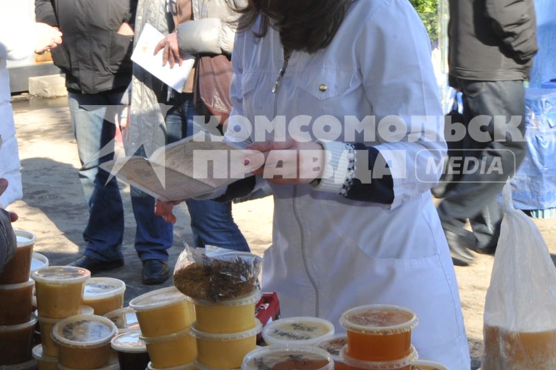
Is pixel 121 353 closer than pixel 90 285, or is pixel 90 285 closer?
pixel 121 353

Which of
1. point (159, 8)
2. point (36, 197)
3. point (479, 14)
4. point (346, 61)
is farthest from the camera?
point (36, 197)

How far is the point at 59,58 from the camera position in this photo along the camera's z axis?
5.01 metres

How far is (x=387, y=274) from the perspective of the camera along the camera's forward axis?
202 cm

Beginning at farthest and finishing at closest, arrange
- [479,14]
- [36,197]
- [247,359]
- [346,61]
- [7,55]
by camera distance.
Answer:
[36,197], [479,14], [7,55], [346,61], [247,359]

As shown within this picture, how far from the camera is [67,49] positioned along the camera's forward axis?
4.98 meters

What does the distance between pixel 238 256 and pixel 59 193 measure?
5.78 meters

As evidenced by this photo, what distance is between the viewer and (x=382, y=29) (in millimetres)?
1950

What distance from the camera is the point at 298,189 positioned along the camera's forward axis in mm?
2084

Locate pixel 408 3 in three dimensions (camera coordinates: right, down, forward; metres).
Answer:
(0.27, -0.38, 2.08)

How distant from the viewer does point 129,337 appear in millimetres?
1930

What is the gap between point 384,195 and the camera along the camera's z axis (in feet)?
6.05

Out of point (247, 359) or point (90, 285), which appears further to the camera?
point (90, 285)

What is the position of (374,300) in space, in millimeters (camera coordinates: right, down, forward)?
(194, 230, 2034)

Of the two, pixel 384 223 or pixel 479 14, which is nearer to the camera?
pixel 384 223

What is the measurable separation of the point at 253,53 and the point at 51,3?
10.3 ft

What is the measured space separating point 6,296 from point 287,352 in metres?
0.73

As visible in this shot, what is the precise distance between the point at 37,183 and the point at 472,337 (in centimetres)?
422

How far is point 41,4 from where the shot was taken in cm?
513

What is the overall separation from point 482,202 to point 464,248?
12.4 inches

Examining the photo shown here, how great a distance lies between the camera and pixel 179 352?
1769 millimetres

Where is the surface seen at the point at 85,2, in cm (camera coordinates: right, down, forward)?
(-92, -87, 487)

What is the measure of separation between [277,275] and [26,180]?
5960 millimetres
